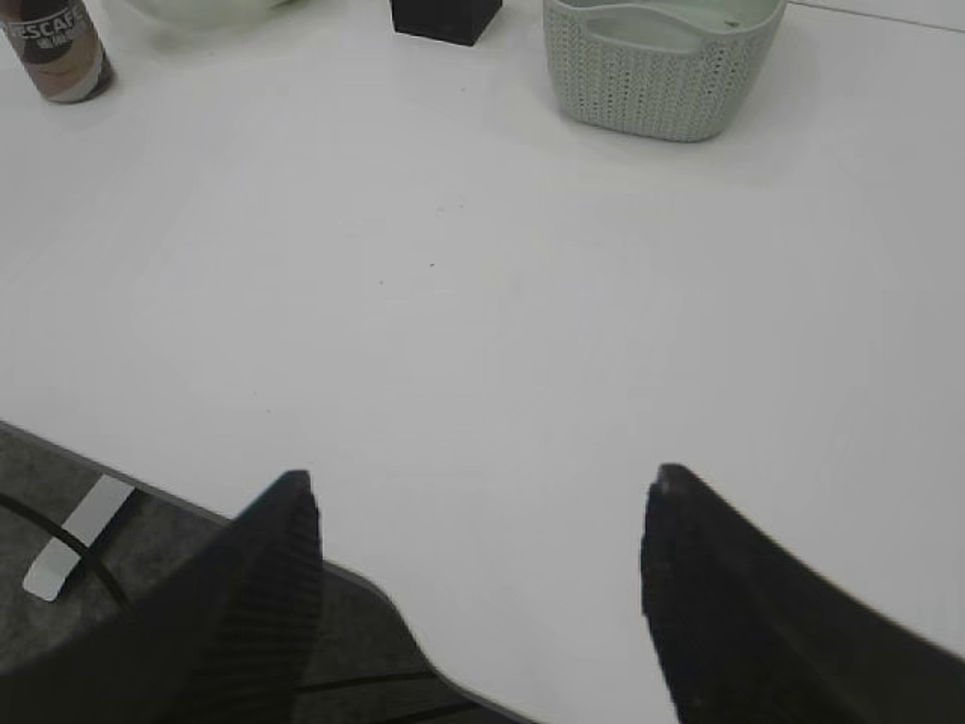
What's the offset between my fingertips and the grey-green woven basket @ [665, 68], per axis of my own frame?
Right: 12.4 cm, up: 3.2 cm and forward: 38.8 cm
